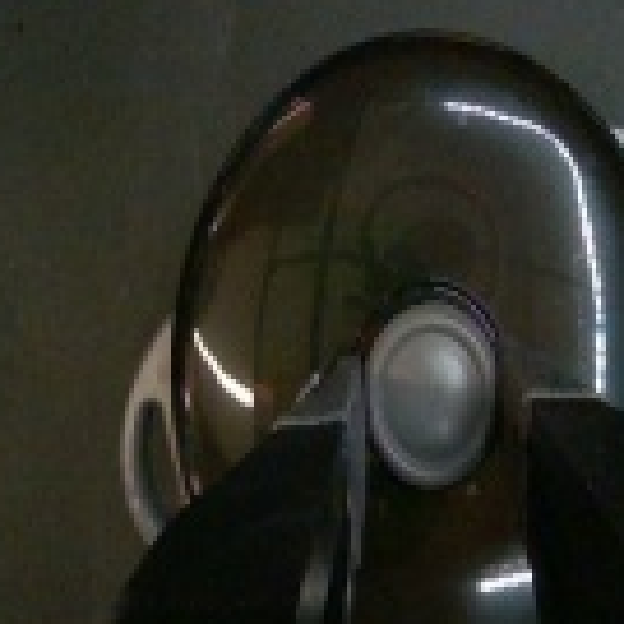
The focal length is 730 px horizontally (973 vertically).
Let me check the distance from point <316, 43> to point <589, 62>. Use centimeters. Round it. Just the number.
8
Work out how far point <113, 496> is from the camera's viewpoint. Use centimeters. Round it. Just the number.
24
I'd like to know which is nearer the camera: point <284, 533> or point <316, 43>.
point <284, 533>
